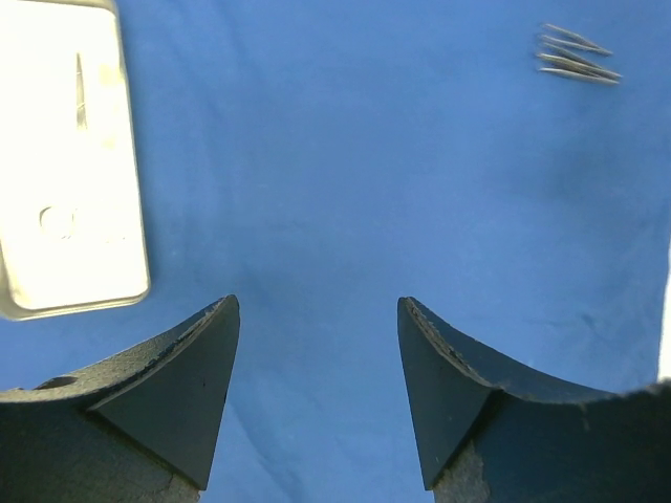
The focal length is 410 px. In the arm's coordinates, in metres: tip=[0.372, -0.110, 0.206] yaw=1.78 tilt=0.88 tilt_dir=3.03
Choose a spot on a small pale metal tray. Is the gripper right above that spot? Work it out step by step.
Small pale metal tray: pixel (73, 252)
Going straight down, the gripper lands at: (245, 264)
Offset right in the picture ≈ -0.116 m
Offset up in the picture ≈ 0.010 m
Picture right, in the arm's axes = (cos(yaw), sin(yaw)) = (cos(1.78), sin(1.78)) = (-0.208, 0.978)
Picture up, in the arm's axes = (-sin(yaw), cos(yaw)) = (-0.978, -0.208)
Move = offset right · picture right + offset up · picture up = -0.116 · (-0.208, 0.978) + 0.010 · (-0.978, -0.208) = (0.014, -0.116) m
New position = tip + move = (0.372, -0.110) + (0.014, -0.116) = (0.386, -0.226) m
Length of the move = √(0.014² + (-0.116)²) = 0.117 m
Lined up (within 0.02 m)? 0.117 ≥ 0.02, so no
